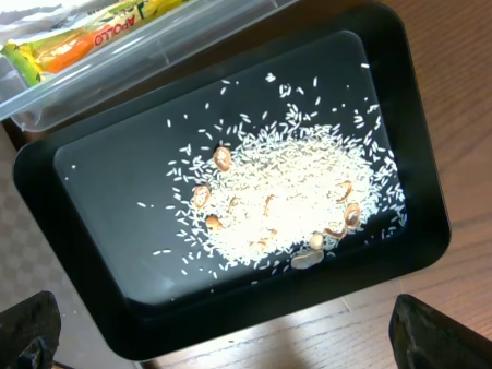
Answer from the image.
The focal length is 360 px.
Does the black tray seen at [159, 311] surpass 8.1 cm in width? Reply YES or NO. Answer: YES
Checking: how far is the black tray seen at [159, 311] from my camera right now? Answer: 31.5 cm
